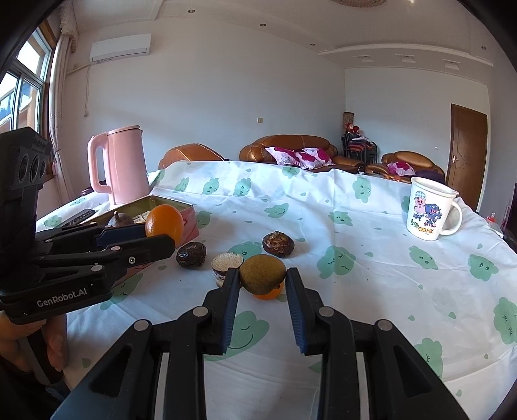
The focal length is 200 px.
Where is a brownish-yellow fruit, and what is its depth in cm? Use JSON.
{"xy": [262, 271], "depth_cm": 11.3}
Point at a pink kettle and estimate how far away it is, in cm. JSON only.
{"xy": [122, 149], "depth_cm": 41.5}
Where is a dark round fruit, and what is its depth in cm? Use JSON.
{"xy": [191, 256], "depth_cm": 21.8}
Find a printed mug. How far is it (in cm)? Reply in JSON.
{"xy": [422, 216], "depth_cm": 26.0}
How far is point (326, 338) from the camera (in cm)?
6.6
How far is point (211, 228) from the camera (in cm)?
32.1
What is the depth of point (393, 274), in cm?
20.1
